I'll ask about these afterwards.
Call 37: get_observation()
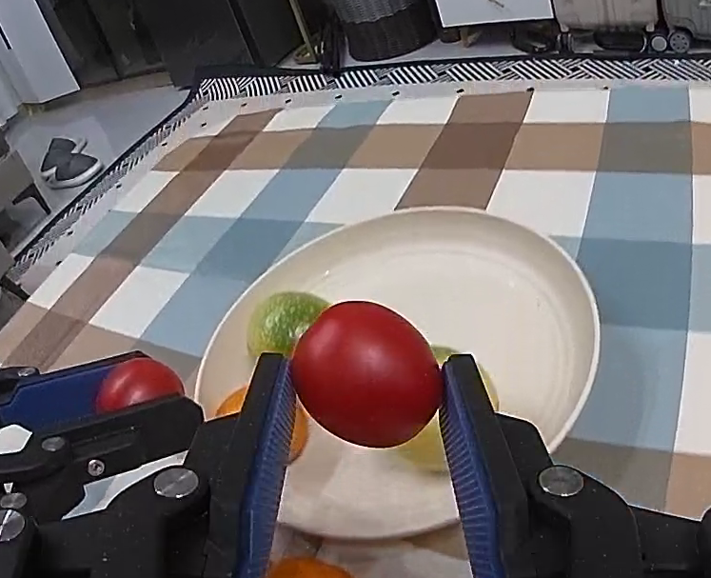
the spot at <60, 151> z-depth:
2.527 m.
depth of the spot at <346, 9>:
2.053 m.
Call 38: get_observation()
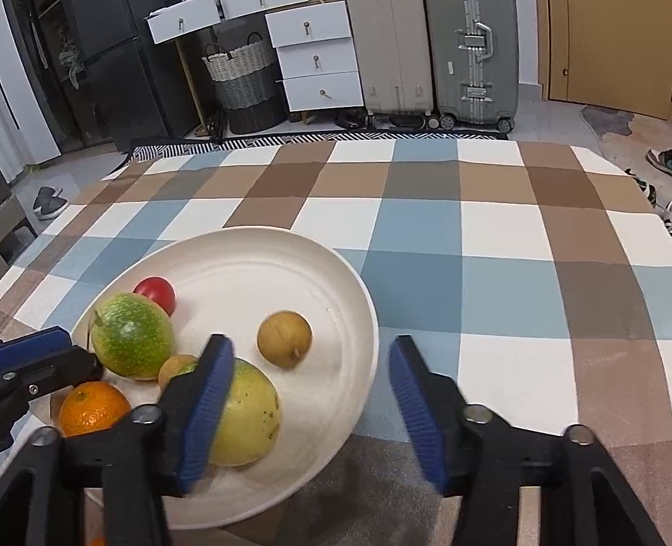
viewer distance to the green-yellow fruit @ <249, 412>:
0.158 m.
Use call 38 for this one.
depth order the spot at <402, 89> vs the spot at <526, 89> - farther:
The spot at <526, 89>.
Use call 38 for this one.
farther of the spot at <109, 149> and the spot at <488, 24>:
The spot at <109, 149>.
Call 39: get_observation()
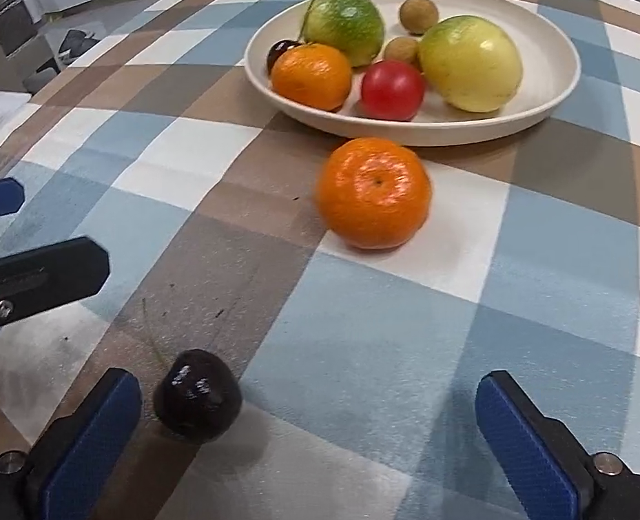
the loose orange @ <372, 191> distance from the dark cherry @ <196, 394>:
0.103 m.
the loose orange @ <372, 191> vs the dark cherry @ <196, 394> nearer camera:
The dark cherry.
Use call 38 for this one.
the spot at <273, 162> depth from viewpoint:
0.449 m.
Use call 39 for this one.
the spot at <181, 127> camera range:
0.285 m.
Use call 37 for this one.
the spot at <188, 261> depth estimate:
0.511 m.
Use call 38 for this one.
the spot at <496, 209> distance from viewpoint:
0.312 m.
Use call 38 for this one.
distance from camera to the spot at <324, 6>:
1.349 m.
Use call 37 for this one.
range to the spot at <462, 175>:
0.472 m.
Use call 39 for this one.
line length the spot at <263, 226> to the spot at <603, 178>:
0.194 m.
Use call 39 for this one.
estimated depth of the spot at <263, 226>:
0.216 m.
